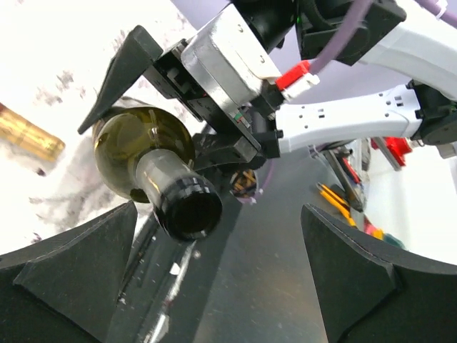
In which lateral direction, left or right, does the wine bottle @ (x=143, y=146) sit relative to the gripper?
Left.
